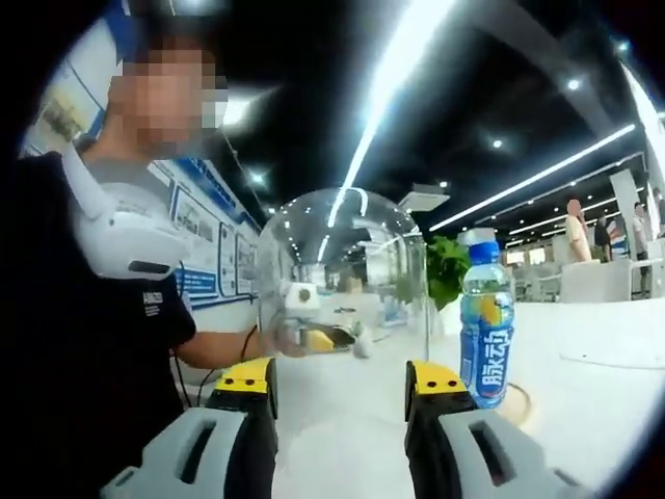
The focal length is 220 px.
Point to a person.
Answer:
(94,312)

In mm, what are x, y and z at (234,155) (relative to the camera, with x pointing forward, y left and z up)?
(2770, 1616, 1513)

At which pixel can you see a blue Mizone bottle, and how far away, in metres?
[487,324], 0.190 metres

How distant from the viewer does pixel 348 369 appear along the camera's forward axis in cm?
43.2

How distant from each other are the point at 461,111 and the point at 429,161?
110.6cm

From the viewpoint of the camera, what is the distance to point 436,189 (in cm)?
360.9

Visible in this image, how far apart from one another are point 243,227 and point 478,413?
441.5 cm

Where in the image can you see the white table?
(582, 364)

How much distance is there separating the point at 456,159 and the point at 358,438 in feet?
11.761

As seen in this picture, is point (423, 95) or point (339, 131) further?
point (339, 131)

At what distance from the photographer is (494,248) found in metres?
0.210

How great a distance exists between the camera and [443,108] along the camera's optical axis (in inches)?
76.52

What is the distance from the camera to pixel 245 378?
0.259 feet

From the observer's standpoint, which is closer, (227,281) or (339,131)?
(339,131)

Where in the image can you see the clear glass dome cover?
(343, 260)

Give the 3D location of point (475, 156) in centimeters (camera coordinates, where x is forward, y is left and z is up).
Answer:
(264.5, -203.6, 151.7)

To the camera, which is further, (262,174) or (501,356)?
(262,174)

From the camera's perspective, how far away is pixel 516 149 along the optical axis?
2198mm

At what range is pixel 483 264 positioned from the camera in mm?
215

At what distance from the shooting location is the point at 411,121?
2238 millimetres

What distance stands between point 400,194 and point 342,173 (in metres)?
1.318
